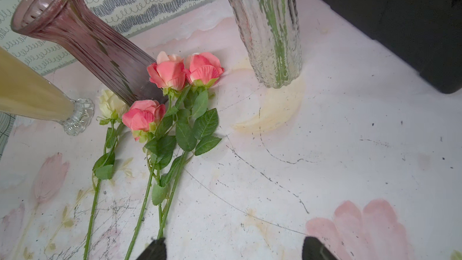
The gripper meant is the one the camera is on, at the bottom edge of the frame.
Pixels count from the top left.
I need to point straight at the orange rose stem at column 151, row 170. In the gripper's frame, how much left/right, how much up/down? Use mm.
Move the gripper 143 mm left and 115 mm down.
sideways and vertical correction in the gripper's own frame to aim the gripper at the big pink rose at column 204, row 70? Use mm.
The alignment correction needed for the big pink rose at column 204, row 70 in the gripper's frame is 52 mm left and 28 mm up.
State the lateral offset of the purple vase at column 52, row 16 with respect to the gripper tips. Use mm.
Probably 211 mm left.
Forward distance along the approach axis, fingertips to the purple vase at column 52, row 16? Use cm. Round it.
I'd say 20 cm.
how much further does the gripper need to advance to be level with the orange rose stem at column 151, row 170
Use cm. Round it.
About 22 cm, forward only.
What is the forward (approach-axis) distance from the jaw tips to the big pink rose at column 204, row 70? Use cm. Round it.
Approximately 30 cm.
